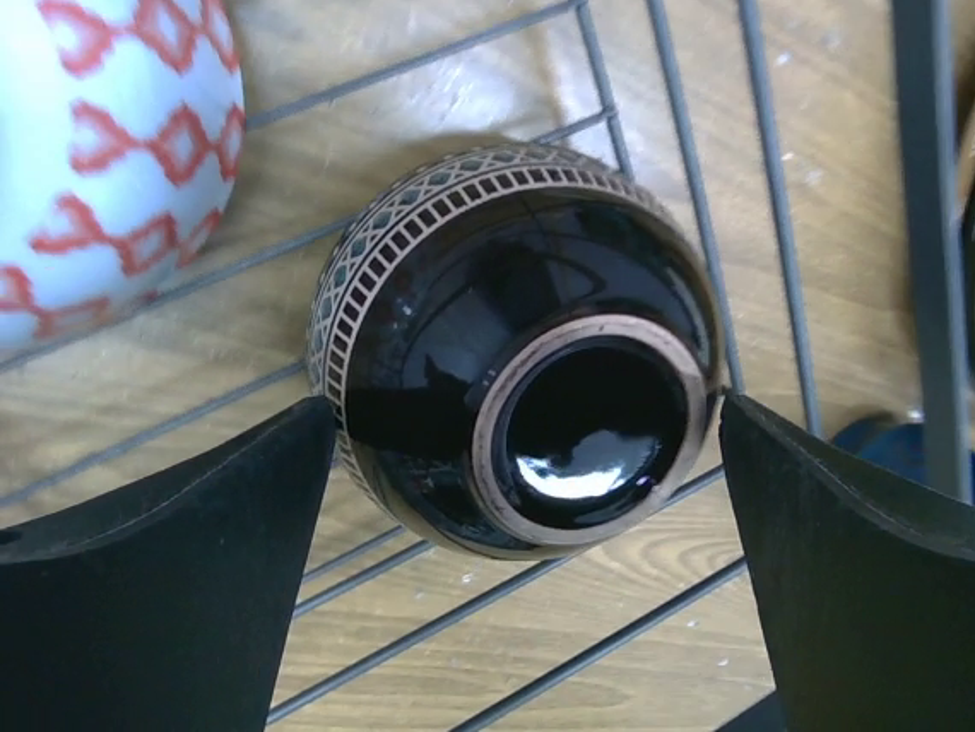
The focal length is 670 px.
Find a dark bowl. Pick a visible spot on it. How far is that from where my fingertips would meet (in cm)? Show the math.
Where the fingertips would meet: pixel (524, 414), depth ≈ 14.9 cm
Dark bowl: pixel (515, 346), depth ≈ 12.6 cm
Forward = object depth - fingertip depth = 12.6 - 14.9 = -2.3 cm
Right of the fingertips ≈ -0.1 cm
Down from the fingertips ≈ -1.6 cm
Total distance = √(forward² + right² + down²) = √((-2.3)² + (-0.1)² + (-1.6)²) = 2.8 cm
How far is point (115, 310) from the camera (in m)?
0.138
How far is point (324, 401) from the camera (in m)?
0.146
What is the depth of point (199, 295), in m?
0.184
